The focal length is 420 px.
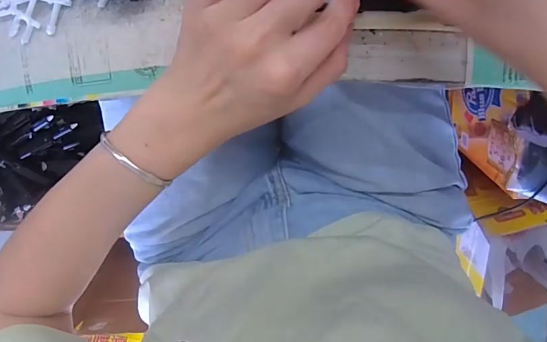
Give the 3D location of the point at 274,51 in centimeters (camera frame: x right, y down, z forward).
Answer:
(0.1, -5.6, 18.9)

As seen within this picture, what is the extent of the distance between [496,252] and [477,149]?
0.206 metres

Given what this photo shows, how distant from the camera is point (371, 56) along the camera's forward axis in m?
0.264

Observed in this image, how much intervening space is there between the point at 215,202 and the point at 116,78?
152 millimetres

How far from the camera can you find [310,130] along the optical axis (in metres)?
0.357

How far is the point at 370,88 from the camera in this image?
30.1 centimetres

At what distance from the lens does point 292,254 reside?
0.902 feet

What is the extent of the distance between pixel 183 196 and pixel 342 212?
0.137 meters

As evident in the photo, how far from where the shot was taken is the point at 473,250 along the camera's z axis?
701 millimetres

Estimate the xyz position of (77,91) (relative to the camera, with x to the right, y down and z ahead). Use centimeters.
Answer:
(-13.5, -5.6, 26.2)

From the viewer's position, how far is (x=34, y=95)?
0.857ft

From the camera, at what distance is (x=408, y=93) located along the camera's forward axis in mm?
311

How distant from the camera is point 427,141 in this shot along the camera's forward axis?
1.126 ft

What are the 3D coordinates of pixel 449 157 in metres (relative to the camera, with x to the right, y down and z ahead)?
(0.168, -0.014, 0.373)

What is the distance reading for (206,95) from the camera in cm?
21.6
